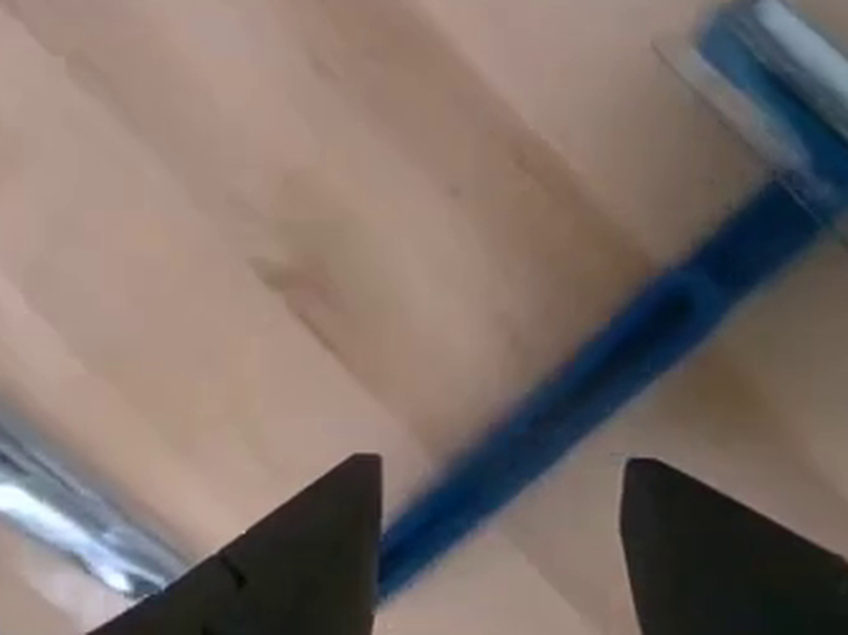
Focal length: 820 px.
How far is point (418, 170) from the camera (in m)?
0.117
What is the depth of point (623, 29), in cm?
10.0
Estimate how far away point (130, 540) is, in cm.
17.1
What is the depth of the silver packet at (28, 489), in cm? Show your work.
True size ≈ 1.9 cm
Edges: (8, 523), (55, 448)
Size in the image = √((55 - 8)² + (523 - 448)²) = 89 px
Distance from the camera = focal length × true size / size in the image = 820 × 1.9 / 89 = 17.5 cm
